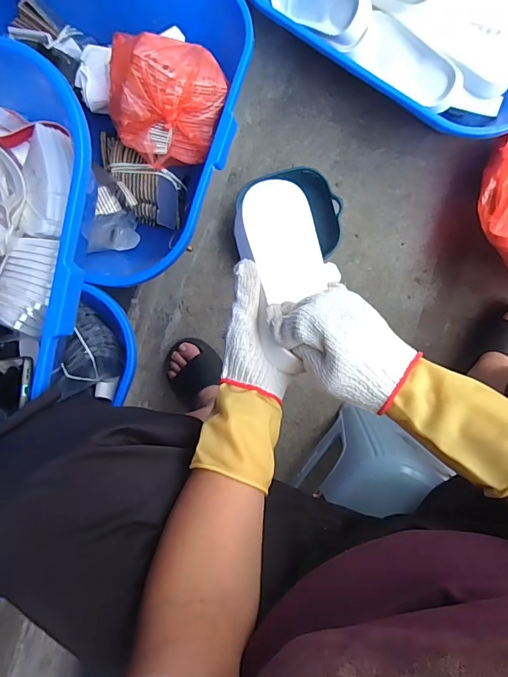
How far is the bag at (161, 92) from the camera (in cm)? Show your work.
Opposite edges: (161, 35), (161, 168)
Physical size ≈ 21.0 cm
Size in the image = 168 − 35 = 133 px
Focal length ≈ 430 px
Depth = focal length × physical size / size in the image = 430 × 21.0 / 133 = 67.9 cm
